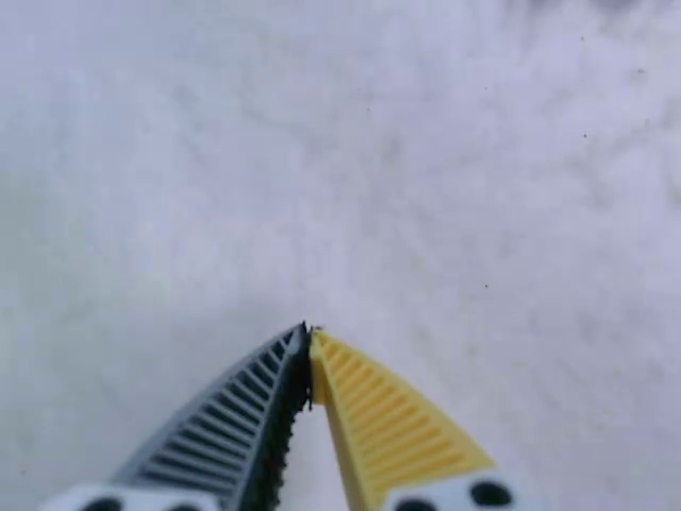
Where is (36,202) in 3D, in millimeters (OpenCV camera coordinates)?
(-103, -18, 164)

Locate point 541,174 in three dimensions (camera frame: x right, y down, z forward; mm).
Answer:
(66, -27, 160)

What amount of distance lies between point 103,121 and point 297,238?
0.08m

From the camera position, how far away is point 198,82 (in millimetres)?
173

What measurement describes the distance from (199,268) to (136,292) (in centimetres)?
2.1

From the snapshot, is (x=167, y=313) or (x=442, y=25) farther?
(x=442, y=25)

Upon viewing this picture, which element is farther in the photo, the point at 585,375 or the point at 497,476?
the point at 585,375

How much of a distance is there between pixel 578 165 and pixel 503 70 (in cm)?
4.2

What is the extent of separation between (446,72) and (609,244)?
0.260 ft

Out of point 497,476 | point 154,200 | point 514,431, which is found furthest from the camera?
point 154,200

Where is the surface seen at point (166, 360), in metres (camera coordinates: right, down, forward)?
(-0.054, 0.032, 0.150)

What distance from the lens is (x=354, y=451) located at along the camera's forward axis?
0.286 ft

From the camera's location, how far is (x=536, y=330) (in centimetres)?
14.9

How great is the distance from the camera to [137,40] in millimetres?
177

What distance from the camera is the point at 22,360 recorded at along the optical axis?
5.95 inches

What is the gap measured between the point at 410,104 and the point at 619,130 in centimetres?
7.1

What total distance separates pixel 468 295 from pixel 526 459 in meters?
0.05

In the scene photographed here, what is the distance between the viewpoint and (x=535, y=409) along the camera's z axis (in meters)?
0.14

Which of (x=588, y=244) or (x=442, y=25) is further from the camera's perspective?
(x=442, y=25)

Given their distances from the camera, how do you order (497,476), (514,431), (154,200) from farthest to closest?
(154,200) > (514,431) > (497,476)

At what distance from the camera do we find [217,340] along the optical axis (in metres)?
0.15

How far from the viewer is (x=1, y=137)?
170 millimetres

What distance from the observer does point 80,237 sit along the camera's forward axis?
0.16 meters
